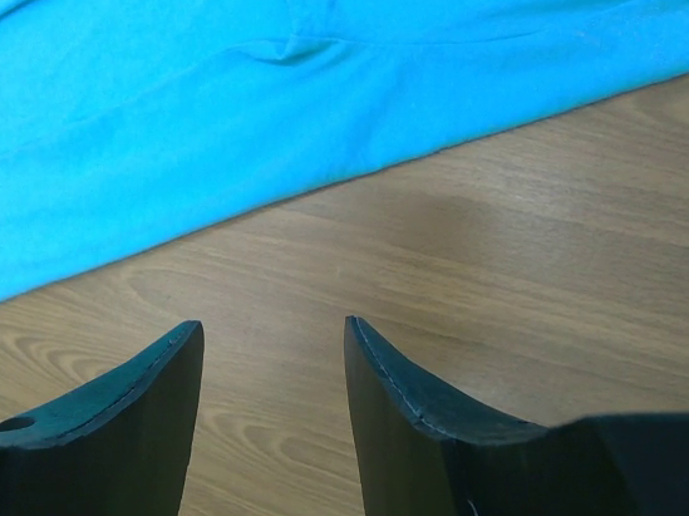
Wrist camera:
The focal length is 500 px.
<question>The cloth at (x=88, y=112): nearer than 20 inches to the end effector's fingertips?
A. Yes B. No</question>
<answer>A</answer>
